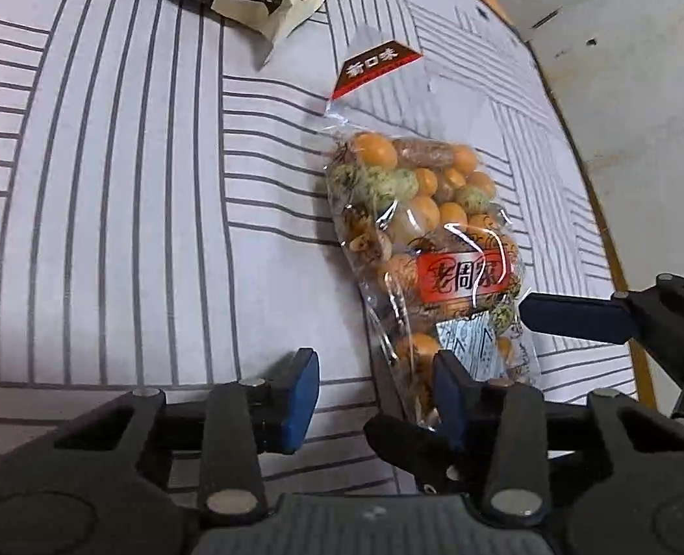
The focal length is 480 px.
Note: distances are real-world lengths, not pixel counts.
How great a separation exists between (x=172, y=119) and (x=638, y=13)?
1.539 m

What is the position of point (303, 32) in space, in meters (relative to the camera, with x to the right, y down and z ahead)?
(-0.020, -0.115, 0.209)

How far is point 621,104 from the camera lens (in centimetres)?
121.0

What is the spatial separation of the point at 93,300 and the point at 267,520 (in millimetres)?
88

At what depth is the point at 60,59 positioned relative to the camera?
0.436 ft

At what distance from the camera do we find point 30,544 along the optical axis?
4.6cm

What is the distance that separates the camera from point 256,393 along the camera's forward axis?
4.27 inches

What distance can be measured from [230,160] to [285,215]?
0.091 ft

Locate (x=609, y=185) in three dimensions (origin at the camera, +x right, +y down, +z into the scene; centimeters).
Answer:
(79.1, -26.7, 126.6)

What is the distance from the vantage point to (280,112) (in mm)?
186

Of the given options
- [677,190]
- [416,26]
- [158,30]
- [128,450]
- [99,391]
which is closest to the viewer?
[128,450]

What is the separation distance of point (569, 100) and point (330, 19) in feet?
4.611

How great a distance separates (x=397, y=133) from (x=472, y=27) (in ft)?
0.580

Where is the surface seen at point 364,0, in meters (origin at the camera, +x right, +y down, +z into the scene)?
(0.012, -0.164, 0.254)

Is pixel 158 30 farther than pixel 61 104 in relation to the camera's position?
Yes

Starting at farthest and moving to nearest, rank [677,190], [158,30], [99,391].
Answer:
[677,190] > [158,30] > [99,391]

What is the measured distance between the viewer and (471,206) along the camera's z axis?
189mm

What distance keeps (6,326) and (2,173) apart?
1.74 inches

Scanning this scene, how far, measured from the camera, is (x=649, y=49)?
43.56 inches

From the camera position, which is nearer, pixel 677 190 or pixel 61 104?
pixel 61 104

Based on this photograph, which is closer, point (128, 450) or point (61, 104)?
point (128, 450)

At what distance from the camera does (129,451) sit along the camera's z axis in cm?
7.1

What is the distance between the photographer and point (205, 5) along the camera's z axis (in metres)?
0.183
